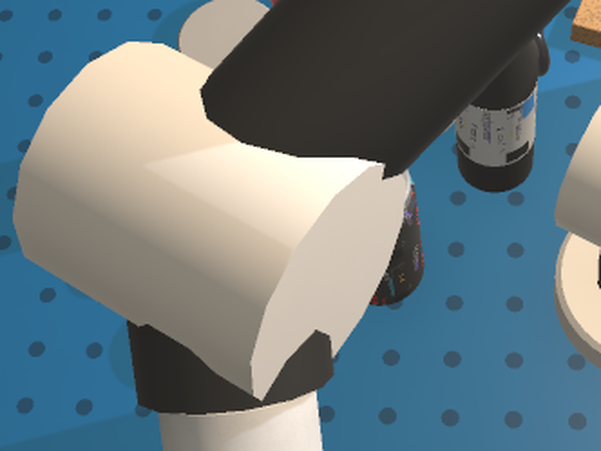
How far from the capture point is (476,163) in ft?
2.921

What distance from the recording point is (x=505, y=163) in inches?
34.75

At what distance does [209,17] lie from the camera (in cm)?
85.1

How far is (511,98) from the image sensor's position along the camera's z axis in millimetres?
809

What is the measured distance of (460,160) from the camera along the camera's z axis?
2.992 feet

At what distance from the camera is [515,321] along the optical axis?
86.7 centimetres

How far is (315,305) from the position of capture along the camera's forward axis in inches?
18.27

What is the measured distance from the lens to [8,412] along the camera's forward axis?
89.3 cm

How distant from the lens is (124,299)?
46.5 cm
